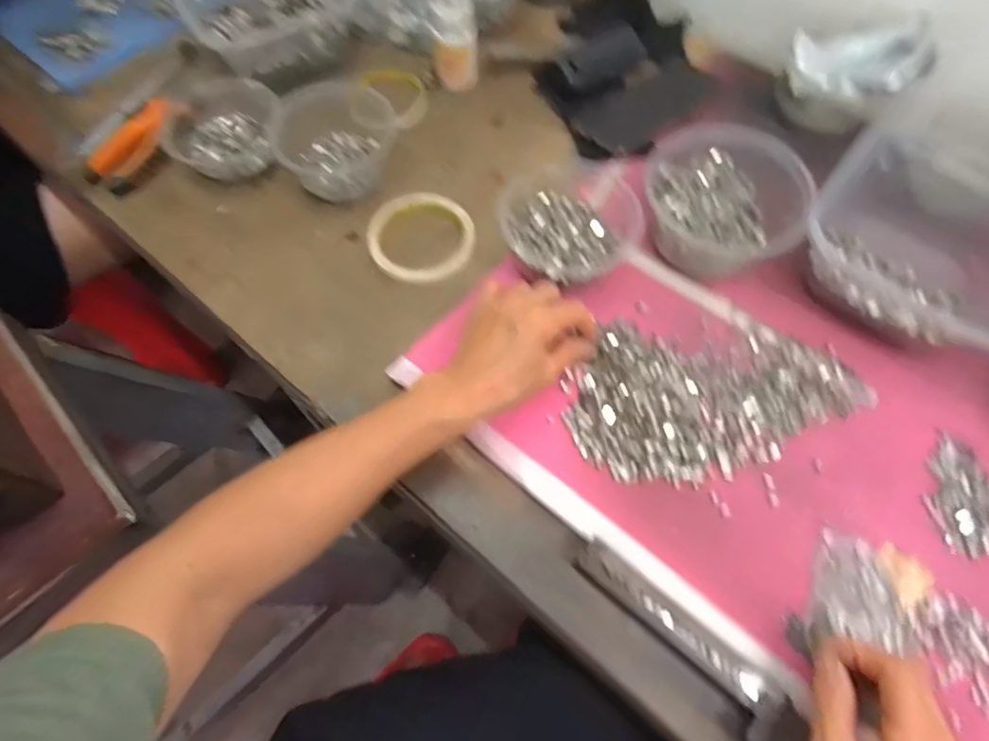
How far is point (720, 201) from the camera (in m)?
0.451
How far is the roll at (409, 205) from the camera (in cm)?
53.4
